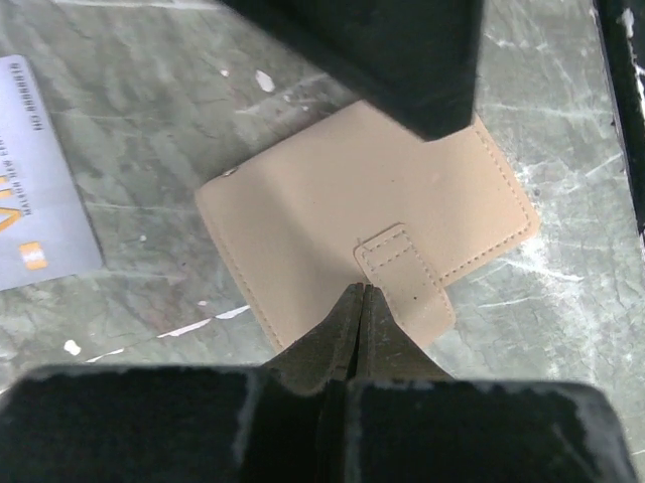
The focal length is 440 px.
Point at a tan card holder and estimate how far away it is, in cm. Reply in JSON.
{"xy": [360, 205], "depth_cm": 15.4}
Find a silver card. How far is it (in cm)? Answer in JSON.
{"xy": [28, 244], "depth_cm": 17.7}
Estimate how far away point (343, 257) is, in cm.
15.3
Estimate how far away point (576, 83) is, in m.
0.18
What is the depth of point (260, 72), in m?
0.17
